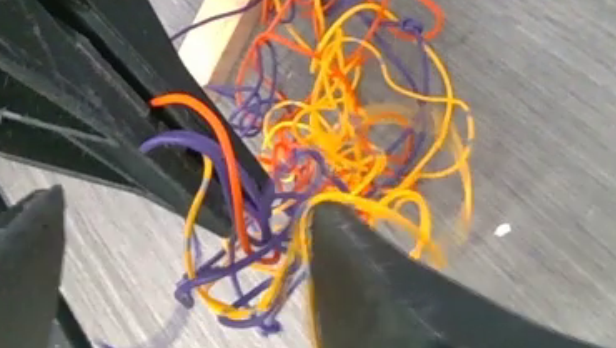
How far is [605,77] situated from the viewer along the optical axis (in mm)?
272

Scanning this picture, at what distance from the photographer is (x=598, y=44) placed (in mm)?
274

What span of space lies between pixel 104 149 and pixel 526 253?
166 mm

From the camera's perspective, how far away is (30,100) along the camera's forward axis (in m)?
0.17

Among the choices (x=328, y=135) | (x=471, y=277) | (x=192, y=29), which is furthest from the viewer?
(x=192, y=29)

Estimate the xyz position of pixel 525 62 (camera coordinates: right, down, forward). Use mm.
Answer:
(81, -43, 285)

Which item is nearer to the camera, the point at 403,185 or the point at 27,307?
the point at 27,307

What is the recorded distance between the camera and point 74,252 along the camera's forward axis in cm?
38.4

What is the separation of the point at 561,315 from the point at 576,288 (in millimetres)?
11

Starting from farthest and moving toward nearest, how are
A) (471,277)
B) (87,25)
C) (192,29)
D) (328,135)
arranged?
1. (192,29)
2. (328,135)
3. (471,277)
4. (87,25)

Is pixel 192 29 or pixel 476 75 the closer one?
pixel 476 75

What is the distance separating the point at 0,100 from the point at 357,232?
10.6cm

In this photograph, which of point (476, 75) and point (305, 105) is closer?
point (476, 75)

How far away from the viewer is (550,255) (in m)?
0.28

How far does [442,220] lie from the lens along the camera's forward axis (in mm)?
294

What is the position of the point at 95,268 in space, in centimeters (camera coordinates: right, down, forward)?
(-11.4, 5.1, 37.6)

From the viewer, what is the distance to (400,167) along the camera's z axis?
0.30 m

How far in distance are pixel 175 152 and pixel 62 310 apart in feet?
0.83

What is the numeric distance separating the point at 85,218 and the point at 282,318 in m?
0.13

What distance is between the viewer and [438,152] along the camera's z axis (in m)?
0.30

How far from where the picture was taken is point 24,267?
110mm

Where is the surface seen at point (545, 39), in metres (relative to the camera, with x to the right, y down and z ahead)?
(0.087, -0.051, 0.282)

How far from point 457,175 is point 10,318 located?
21.6cm
